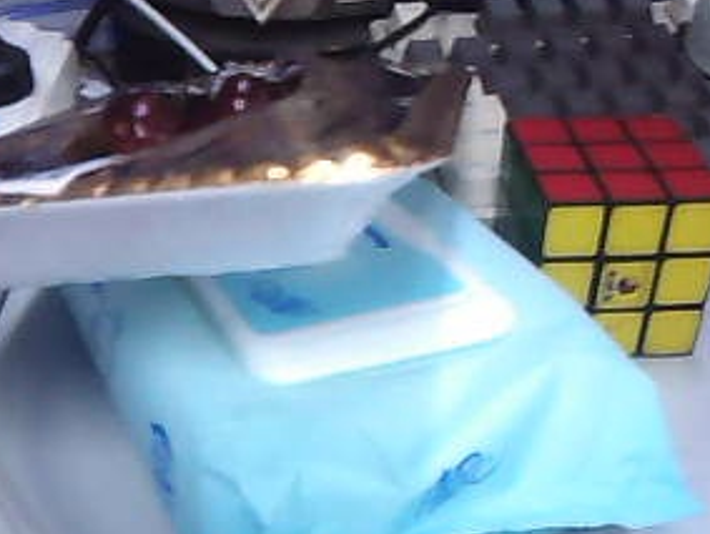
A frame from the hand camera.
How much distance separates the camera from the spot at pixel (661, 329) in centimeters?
34.7 centimeters

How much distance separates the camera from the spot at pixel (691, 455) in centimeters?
31.1 centimeters

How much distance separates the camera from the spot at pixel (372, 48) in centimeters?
47.9 centimeters

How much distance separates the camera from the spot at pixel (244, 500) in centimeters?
23.4 centimeters

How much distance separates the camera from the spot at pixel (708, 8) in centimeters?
44.0 centimeters

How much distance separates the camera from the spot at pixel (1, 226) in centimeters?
21.8 centimeters

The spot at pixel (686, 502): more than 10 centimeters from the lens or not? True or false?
true

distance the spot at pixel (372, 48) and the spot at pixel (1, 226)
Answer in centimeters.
28.3 centimeters

